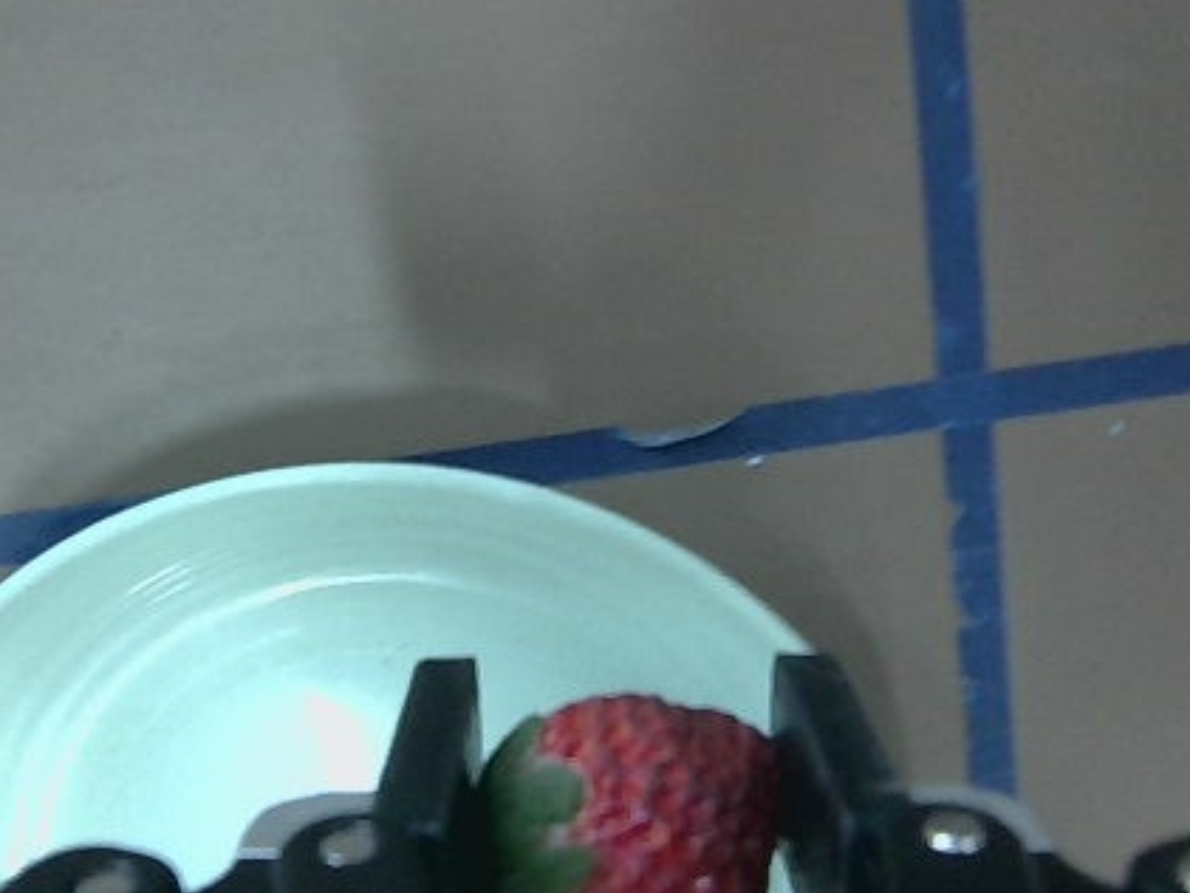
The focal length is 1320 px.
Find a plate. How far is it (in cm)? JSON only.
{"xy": [190, 668], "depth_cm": 24.0}
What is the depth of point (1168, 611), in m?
0.26
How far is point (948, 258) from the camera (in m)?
0.23
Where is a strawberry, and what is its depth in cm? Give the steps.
Location: (631, 806)
Edges: (496, 853), (770, 853)
Size in the image = 770 − 496 = 274 px
Real size ≈ 2.9 cm
Distance = focal length × real size / size in the image = 1320 × 2.9 / 274 = 14.0 cm
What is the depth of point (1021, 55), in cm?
22.7
